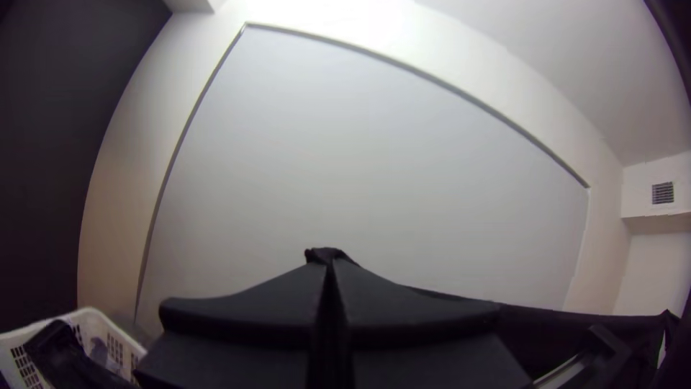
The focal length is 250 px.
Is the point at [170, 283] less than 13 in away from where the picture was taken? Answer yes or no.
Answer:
No.
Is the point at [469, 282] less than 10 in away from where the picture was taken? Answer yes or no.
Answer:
No.
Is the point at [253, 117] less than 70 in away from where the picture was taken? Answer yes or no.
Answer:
Yes.
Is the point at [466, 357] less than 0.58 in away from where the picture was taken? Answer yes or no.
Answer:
No.
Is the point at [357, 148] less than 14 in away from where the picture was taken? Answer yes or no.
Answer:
No.
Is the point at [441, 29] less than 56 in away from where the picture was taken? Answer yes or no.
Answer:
Yes.
